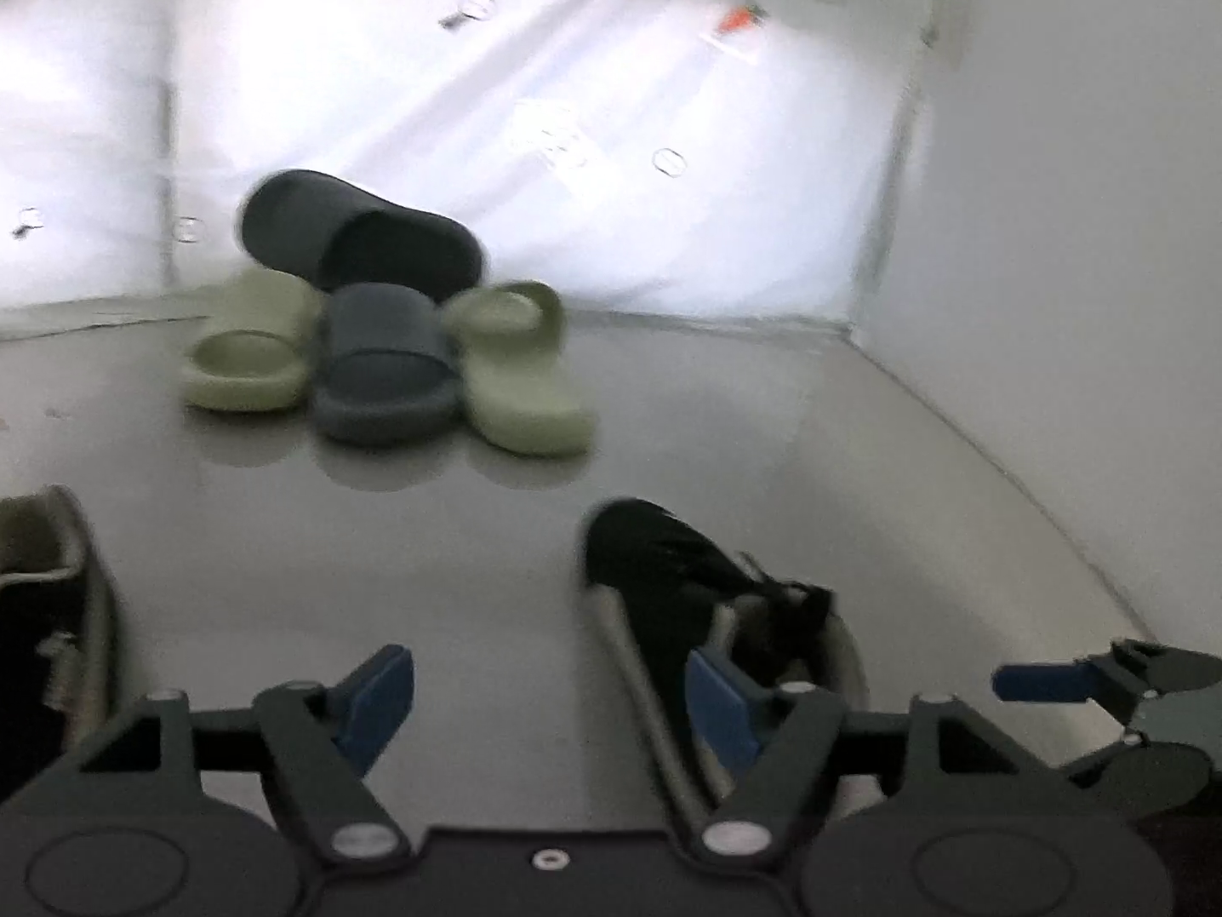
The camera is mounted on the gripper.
Input: Not the length, the width: how wide is the dark grey slide at (x=387, y=384), in m?
Output: Around 0.104 metres
Input: Give the depth of the dark grey slide at (x=387, y=384) relative to the camera. (Unit: m)
Output: Around 0.440 metres
